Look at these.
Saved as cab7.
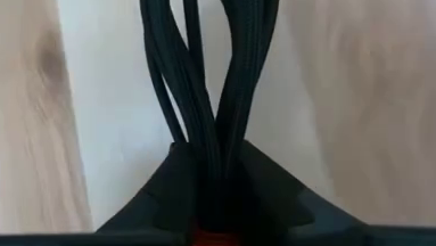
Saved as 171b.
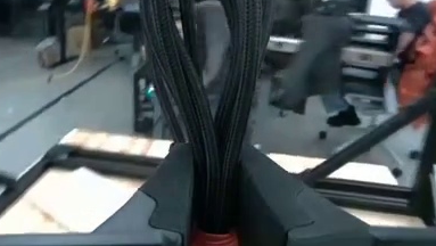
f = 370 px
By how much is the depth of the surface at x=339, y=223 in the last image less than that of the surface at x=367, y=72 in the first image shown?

0.063m

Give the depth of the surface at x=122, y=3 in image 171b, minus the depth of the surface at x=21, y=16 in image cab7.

3.795m

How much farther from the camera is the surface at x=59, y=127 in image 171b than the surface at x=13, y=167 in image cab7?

2.638m

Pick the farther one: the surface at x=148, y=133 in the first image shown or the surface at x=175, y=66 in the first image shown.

the surface at x=148, y=133 in the first image shown

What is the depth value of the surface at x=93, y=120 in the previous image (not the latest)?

0.138m

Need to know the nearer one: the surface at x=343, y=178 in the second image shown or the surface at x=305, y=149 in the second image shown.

the surface at x=343, y=178 in the second image shown

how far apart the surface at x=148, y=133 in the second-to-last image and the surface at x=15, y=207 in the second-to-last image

0.063m

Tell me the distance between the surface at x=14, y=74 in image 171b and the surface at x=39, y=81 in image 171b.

0.448m

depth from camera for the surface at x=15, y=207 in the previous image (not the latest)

0.140m

